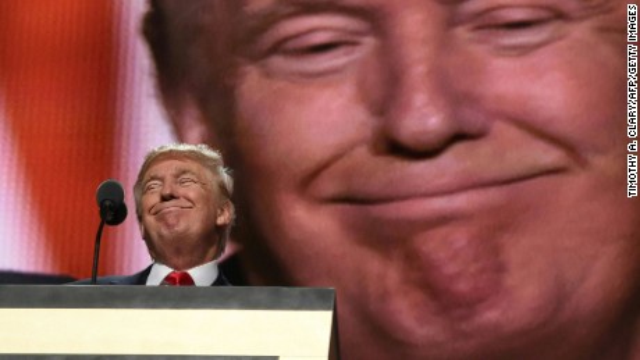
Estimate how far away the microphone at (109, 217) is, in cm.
385.5
